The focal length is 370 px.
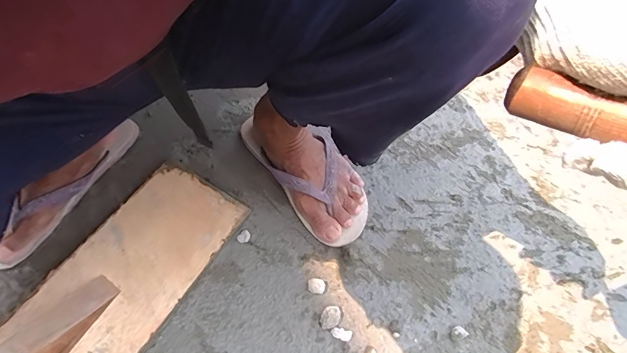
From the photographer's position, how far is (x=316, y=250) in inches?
19.26

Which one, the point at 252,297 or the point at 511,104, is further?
the point at 252,297

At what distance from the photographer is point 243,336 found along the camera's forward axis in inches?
17.40

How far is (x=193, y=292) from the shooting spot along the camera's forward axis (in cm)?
47.0

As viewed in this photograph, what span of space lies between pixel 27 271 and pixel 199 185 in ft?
0.77

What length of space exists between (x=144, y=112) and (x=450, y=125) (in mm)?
499

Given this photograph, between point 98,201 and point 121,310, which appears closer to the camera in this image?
point 121,310

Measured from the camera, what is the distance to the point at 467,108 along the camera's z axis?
1.966 ft

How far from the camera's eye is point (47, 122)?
0.34 m

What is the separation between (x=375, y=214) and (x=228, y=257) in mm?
204

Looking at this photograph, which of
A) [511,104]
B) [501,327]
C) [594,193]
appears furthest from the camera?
[594,193]

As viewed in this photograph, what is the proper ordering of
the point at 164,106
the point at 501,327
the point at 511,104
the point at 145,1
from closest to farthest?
the point at 145,1 < the point at 511,104 < the point at 501,327 < the point at 164,106

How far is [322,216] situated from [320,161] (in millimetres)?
77

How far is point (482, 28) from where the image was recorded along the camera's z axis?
0.15 metres

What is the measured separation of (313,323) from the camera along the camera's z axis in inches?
17.46

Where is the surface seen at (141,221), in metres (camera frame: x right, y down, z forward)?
(-0.228, 0.060, 0.509)

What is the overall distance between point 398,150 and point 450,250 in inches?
6.61

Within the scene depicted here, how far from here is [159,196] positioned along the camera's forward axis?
528 mm

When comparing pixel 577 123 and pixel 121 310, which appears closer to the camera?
pixel 577 123

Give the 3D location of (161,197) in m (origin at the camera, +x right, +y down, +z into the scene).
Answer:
(-0.210, 0.029, 0.528)

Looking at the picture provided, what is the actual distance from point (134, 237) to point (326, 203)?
0.26 metres

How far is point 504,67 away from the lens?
2.100 feet

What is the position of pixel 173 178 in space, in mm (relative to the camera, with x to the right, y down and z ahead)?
(-198, 3, 541)
